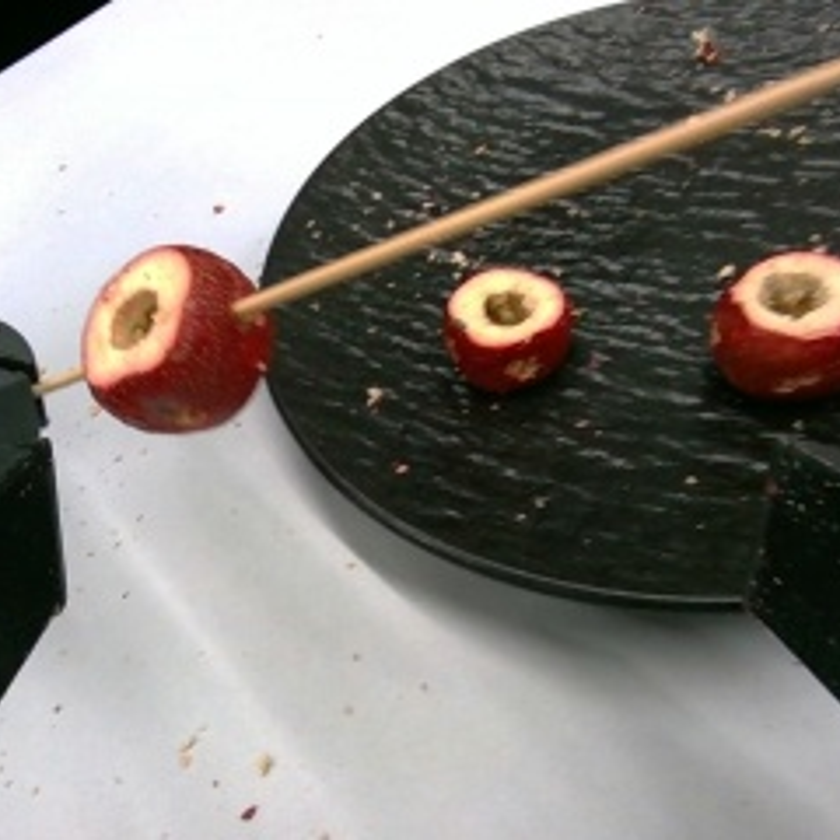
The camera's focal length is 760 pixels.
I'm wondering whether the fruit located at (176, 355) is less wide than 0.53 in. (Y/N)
N.
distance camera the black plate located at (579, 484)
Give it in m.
Roughly 0.158 m.
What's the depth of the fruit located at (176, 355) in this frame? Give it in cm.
About 11.4 cm from the camera.
